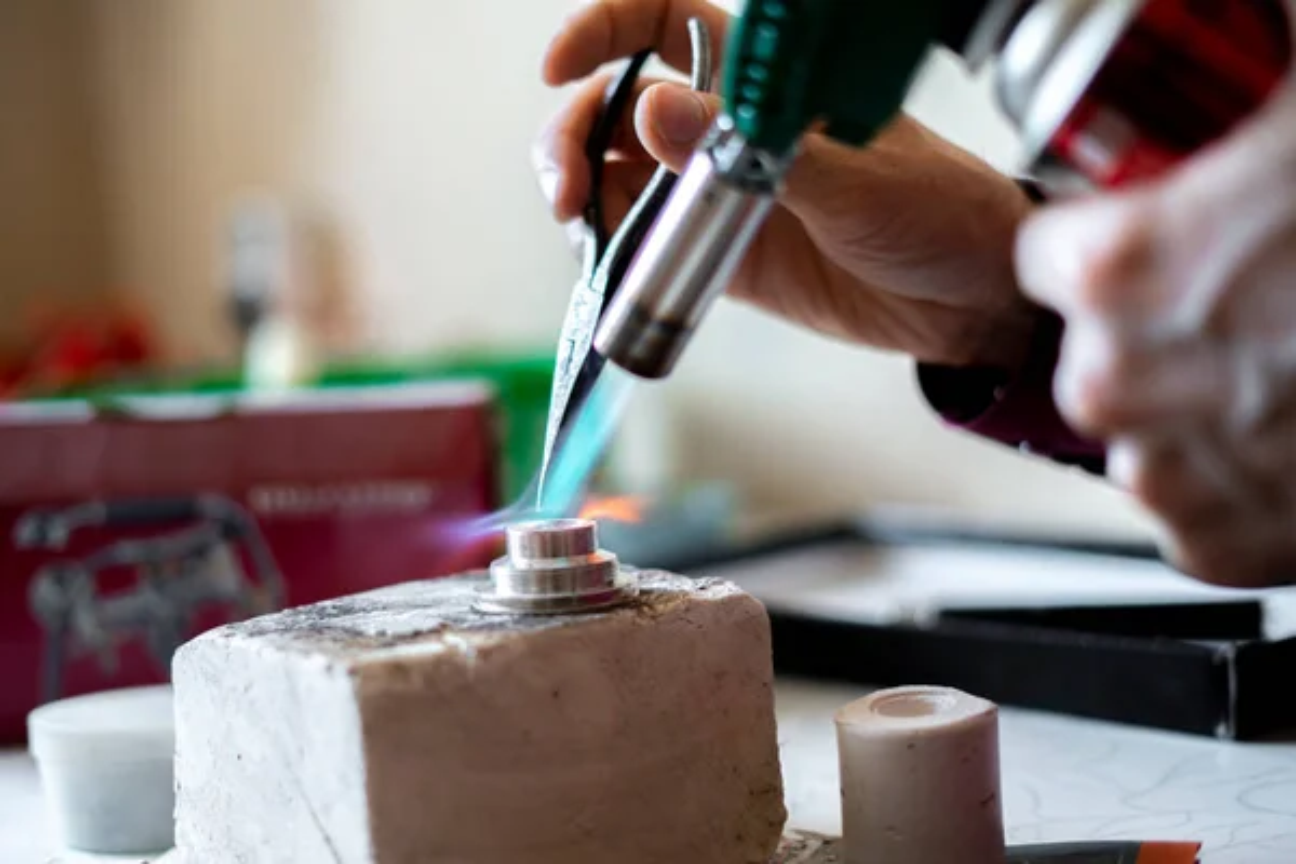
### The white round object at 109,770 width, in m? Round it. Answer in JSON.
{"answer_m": 0.05}

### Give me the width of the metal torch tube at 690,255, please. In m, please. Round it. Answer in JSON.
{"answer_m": 0.02}

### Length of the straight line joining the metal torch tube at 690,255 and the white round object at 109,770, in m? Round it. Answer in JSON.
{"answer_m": 0.26}

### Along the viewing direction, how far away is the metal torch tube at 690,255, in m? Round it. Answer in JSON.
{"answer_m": 0.59}

